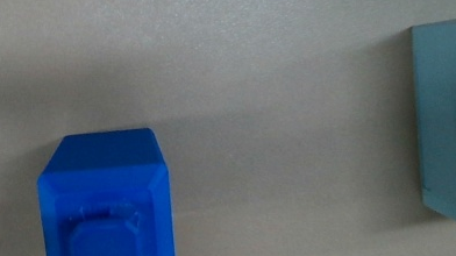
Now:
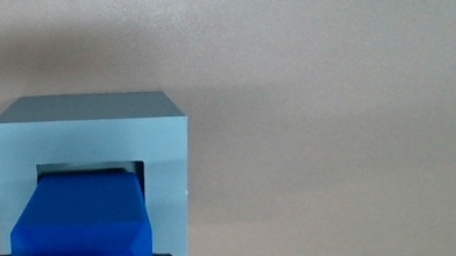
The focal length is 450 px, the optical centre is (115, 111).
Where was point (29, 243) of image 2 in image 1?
moved
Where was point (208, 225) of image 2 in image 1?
out of view
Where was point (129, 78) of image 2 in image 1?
out of view
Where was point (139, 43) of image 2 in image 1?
out of view
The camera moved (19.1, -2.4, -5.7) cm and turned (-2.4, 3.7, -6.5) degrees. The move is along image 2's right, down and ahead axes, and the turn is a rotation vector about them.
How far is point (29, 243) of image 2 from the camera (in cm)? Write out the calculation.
In image 1: it moved, so can't triangulate
Estimated depth ≈ 14.5 cm
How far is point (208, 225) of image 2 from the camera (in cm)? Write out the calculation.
In image 1: out of view, so can't triangulate
Estimated depth ≈ 29.9 cm
